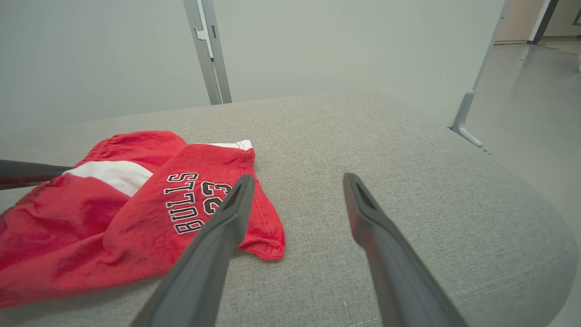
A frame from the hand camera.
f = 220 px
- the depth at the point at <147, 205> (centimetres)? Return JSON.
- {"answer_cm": 19.0}
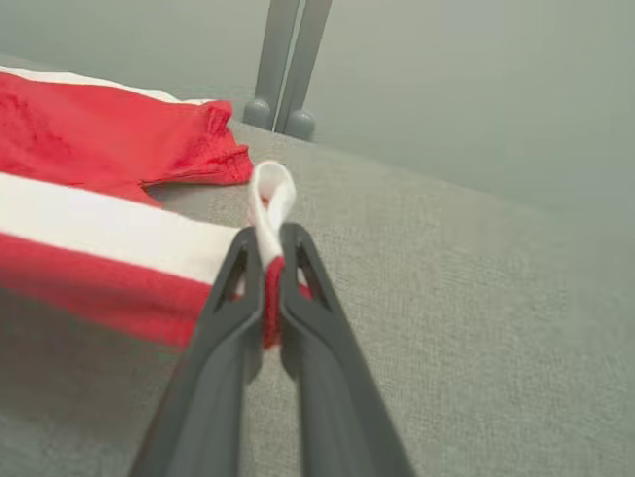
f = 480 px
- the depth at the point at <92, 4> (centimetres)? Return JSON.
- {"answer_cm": 60.9}
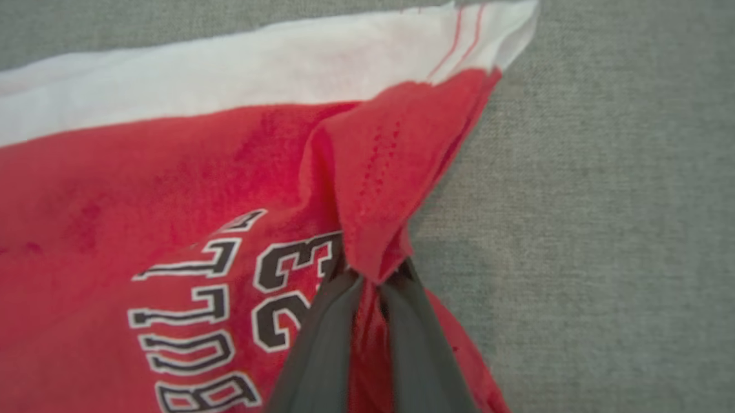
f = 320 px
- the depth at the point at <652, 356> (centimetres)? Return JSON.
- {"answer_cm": 9.2}
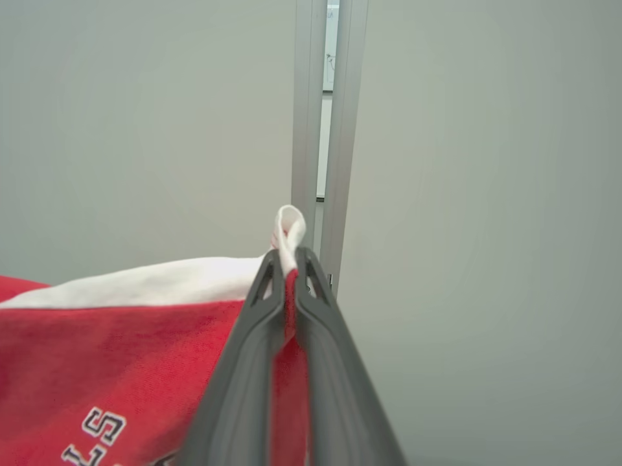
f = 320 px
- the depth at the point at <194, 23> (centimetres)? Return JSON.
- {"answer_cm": 40.1}
